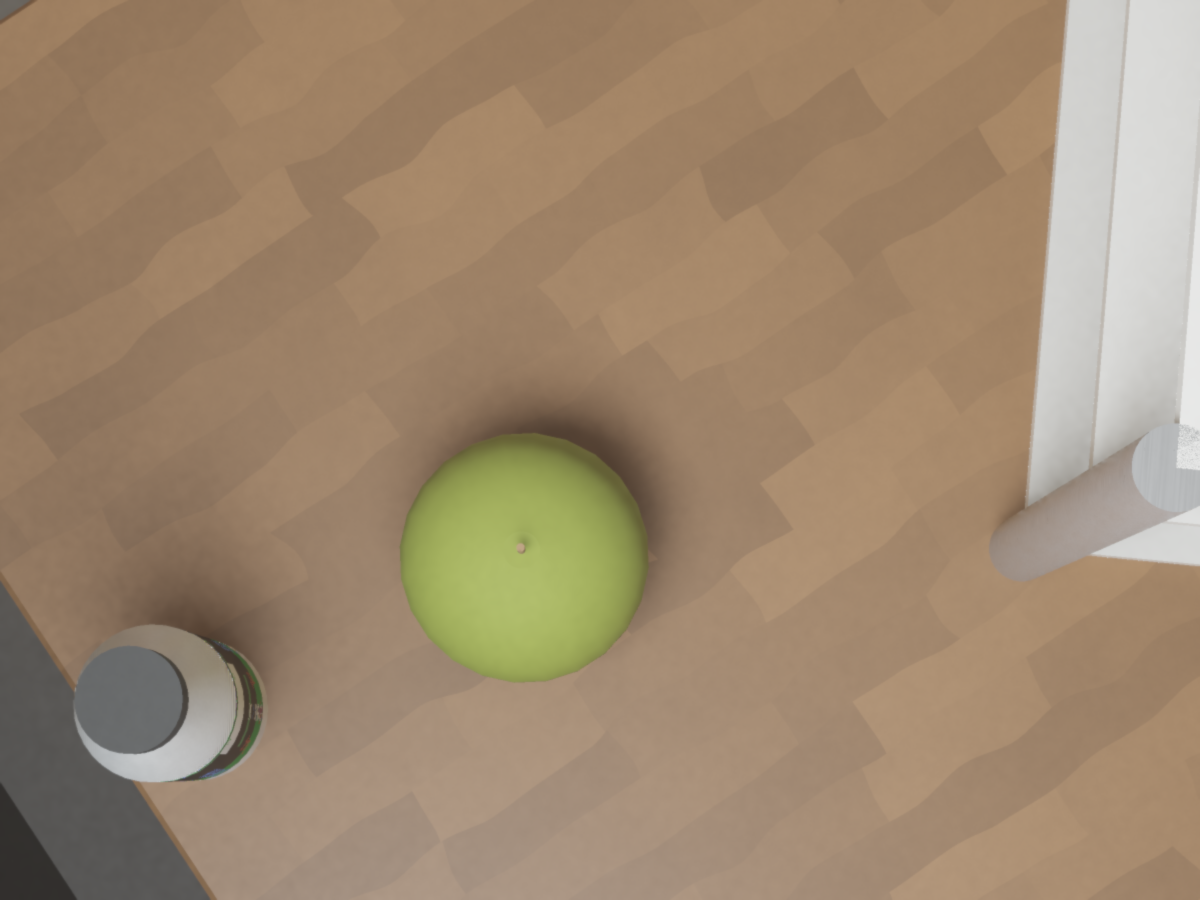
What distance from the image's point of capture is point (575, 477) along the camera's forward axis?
93.2 cm

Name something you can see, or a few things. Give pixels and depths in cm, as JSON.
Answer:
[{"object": "bottle", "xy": [169, 705], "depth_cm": 84.4}]

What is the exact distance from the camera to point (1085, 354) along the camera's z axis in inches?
39.01

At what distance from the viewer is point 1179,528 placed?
3.232 feet

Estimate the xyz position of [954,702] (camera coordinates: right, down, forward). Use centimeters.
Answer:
(11.5, 8.2, 98.7)

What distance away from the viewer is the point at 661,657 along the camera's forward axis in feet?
3.242

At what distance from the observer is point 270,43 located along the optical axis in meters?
1.010

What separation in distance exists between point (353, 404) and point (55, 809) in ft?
2.386

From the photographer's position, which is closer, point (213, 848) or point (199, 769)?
point (199, 769)

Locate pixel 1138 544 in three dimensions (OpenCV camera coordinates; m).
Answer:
(0.174, 0.031, 0.984)

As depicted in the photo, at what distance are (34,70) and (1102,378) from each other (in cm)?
37.7

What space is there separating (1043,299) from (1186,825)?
17.7 cm

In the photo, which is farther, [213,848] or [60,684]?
[60,684]

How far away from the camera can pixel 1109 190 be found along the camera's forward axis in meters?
0.997

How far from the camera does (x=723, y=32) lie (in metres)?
1.010

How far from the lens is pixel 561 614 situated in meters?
0.923

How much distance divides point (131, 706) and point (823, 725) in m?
0.248
